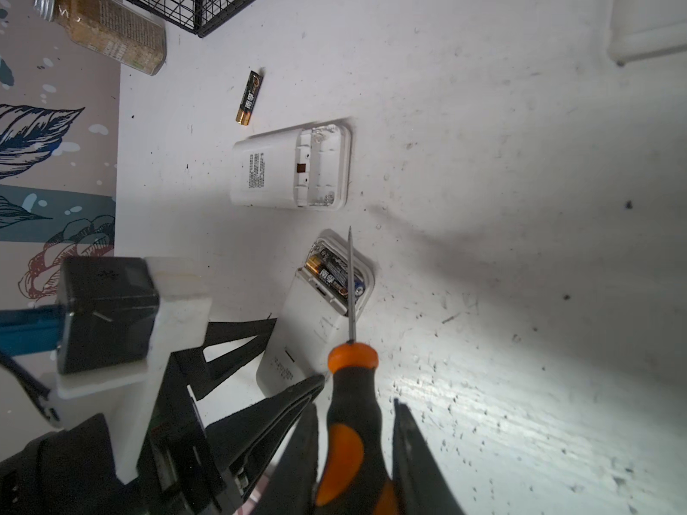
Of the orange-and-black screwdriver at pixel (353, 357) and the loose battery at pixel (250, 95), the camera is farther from the loose battery.
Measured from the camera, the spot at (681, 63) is 3.8 inches away.
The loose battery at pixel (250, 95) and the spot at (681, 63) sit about 10.5 inches from each other.
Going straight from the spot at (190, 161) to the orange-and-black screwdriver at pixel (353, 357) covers 13.1 inches.
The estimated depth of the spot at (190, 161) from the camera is 13.6 inches.
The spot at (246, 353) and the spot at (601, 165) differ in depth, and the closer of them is the spot at (601, 165).
